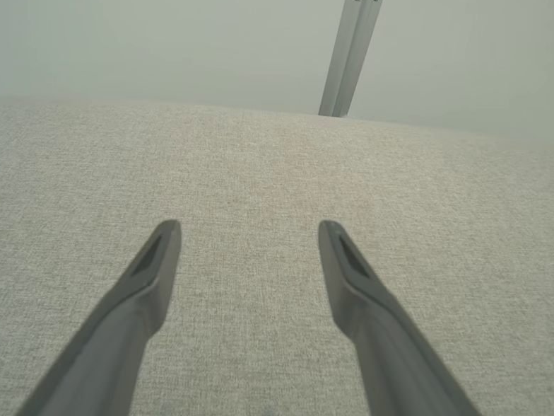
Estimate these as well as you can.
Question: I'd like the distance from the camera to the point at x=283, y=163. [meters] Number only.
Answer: 0.31

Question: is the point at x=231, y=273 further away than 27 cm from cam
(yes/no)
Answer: No.

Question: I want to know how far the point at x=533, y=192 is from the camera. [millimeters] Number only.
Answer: 340

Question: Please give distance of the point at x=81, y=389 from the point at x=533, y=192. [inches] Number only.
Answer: 16

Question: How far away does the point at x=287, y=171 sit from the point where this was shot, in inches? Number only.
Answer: 12

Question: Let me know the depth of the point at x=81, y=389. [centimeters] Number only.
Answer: 6

